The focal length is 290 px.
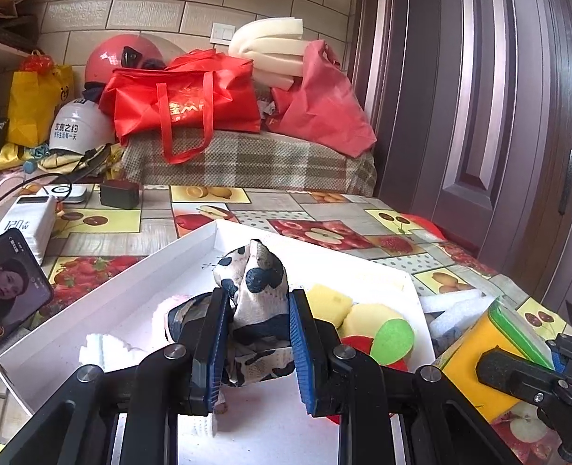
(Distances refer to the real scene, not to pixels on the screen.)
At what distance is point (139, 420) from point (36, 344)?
0.460 ft

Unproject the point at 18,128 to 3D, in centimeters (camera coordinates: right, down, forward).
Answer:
(-72.7, -29.0, 49.8)

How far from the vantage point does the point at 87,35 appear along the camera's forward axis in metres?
0.649

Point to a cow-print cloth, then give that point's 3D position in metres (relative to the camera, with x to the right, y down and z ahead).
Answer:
[255,293], at (-0.011, 0.022, 0.102)

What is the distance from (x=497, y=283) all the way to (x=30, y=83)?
3.766ft

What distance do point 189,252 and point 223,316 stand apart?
0.726ft

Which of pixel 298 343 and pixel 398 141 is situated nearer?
pixel 298 343

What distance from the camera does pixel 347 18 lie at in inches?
39.33

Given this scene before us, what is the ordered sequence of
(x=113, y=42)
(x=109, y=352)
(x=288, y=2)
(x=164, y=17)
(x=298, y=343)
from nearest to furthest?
(x=298, y=343), (x=109, y=352), (x=113, y=42), (x=164, y=17), (x=288, y=2)

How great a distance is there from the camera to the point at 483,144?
713 mm

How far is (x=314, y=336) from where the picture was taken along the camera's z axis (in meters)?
0.087

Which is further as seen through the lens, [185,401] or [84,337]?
[84,337]

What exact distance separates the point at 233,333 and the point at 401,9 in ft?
3.637

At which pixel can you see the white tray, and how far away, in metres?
[185, 251], 0.293 metres

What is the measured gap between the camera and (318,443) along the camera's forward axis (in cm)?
14.6

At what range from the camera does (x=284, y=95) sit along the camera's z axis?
2.738 feet

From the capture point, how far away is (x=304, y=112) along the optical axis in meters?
0.747

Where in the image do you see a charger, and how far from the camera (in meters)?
[119,195], 0.426 meters

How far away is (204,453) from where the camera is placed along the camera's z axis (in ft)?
0.409

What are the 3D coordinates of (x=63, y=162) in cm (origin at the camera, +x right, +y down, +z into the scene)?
(-57.9, -18.7, 57.8)
